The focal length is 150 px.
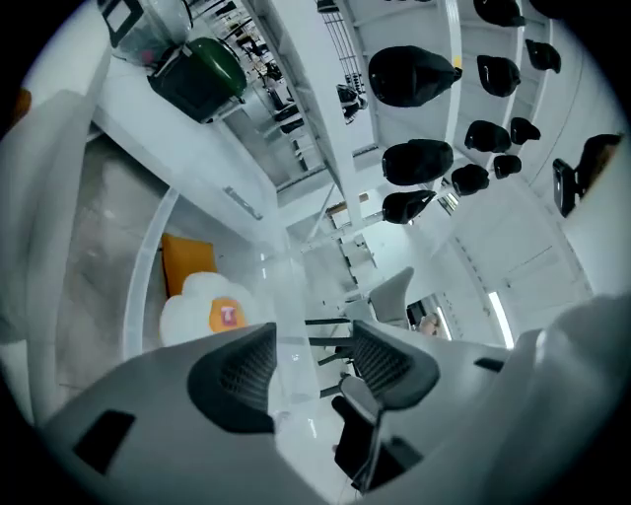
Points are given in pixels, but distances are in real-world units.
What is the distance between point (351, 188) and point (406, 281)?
49.2cm

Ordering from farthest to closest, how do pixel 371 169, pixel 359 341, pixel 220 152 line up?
pixel 371 169
pixel 220 152
pixel 359 341

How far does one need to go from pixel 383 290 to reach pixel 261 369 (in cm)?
75.0

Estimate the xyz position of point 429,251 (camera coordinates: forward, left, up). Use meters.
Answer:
(3.986, -3.506, 0.036)

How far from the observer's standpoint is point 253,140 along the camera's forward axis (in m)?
0.74

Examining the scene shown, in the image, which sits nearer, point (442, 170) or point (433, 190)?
point (442, 170)

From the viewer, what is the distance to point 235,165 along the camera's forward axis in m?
0.60

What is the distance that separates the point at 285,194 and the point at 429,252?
4.76m

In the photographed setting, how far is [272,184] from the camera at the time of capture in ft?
3.36

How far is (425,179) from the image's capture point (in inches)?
15.37

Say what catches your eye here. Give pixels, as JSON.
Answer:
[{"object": "orange pillow", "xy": [187, 260]}, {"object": "flower-shaped pillow", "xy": [201, 311]}]

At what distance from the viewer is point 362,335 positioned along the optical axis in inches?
3.13

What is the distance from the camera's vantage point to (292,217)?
3.833 feet

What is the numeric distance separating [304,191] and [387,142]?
2.180 ft

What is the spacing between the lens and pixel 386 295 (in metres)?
0.67

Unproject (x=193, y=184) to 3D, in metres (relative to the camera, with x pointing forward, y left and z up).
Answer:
(0.353, 0.369, 0.203)

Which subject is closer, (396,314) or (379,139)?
(396,314)

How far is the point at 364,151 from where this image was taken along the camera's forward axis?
0.95 metres
